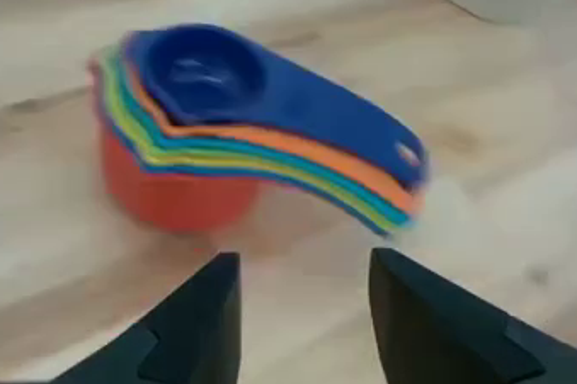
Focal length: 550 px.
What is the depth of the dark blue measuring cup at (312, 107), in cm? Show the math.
Real size ≈ 12.9 cm
Edges: (127, 55), (415, 136)
Apparent size = √((415 - 127)² + (136 - 55)²) = 299 px
Depth = focal length × real size / apparent size = 550 × 12.9 / 299 = 23.7 cm
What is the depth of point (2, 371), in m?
0.214
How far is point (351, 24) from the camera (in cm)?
40.2
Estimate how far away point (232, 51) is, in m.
0.242
